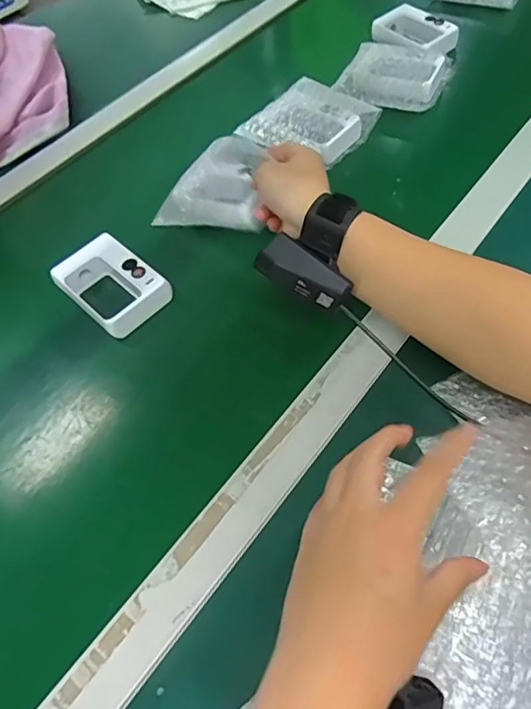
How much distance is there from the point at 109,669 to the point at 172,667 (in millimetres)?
38

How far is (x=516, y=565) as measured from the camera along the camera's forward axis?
25.4 centimetres

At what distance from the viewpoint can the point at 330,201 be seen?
386 millimetres

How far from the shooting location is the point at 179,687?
0.317 meters

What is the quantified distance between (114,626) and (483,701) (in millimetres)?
221

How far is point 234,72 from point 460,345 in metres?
1.326

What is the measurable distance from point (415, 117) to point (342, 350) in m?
0.310

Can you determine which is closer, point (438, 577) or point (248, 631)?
point (438, 577)

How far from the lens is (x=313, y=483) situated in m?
0.370

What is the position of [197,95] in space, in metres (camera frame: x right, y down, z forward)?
(-0.186, -0.746, 1.465)

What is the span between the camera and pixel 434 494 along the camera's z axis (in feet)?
0.823

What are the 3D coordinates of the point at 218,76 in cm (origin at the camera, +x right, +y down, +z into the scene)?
(-12.1, -77.4, 141.3)

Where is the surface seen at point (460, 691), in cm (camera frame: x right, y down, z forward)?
(10.2, 17.2, 25.9)

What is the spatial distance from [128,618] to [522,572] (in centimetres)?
23.9

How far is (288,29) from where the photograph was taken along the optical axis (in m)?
1.354

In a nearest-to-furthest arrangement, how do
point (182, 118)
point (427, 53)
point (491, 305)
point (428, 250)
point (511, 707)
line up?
1. point (511, 707)
2. point (491, 305)
3. point (428, 250)
4. point (427, 53)
5. point (182, 118)

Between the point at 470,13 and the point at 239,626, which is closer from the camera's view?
the point at 239,626

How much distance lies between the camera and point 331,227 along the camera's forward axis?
378mm

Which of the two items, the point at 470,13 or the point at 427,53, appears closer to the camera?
the point at 427,53

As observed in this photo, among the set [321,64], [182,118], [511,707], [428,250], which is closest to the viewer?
[511,707]

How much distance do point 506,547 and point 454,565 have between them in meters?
0.029

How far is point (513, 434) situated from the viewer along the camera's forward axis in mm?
323

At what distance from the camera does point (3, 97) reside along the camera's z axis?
2.080 feet
